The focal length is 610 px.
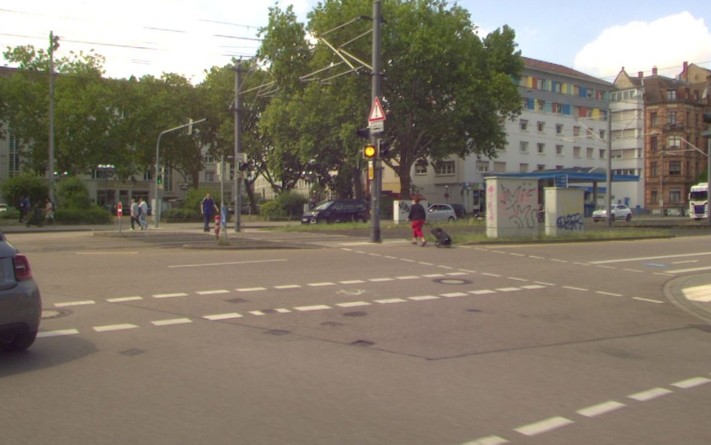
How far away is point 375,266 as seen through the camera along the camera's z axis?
1374 centimetres

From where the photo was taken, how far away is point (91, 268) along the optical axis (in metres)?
12.6

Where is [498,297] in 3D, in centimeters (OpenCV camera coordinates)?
(238, 119, 1028)

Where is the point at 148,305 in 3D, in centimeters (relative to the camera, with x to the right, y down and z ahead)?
(-293, 112, 853)

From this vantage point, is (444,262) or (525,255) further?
(525,255)

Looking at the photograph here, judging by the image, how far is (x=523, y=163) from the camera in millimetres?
80440

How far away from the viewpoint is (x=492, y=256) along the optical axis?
1686 centimetres

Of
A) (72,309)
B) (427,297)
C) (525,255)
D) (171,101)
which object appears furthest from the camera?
(171,101)

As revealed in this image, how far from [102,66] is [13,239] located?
231 feet

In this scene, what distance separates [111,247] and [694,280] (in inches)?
578

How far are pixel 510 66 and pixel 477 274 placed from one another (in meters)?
43.4

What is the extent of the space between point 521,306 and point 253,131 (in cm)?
6484

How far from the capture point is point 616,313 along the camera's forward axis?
905 cm

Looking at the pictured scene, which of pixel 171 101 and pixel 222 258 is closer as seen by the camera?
pixel 222 258

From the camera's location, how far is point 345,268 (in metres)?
13.4

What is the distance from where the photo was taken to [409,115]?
5929cm

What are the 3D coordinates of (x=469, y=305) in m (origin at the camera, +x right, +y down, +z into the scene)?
(1.71, 1.20, 9.25)

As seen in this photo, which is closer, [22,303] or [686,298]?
[22,303]

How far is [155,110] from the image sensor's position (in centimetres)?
6897

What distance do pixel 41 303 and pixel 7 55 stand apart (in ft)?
239

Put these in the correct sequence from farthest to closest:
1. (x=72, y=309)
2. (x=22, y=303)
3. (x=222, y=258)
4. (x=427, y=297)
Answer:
1. (x=222, y=258)
2. (x=427, y=297)
3. (x=72, y=309)
4. (x=22, y=303)

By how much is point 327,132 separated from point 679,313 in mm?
43923

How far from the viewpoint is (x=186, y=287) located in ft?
33.7
